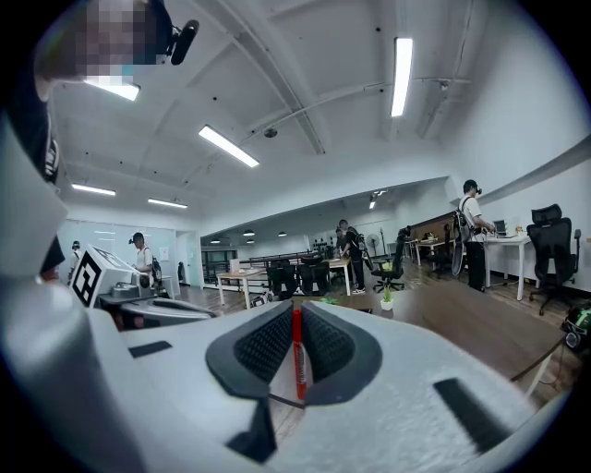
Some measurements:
What's the camera-distance offset of pixel (280, 249) beyond pixel (327, 117)? I'd say 3.19 meters.
Estimate depth: pixel (356, 211). The depth is 5.24 meters.
Seen from the camera, which is farther off, pixel (361, 217) or pixel (242, 168)? The more distant is pixel (361, 217).
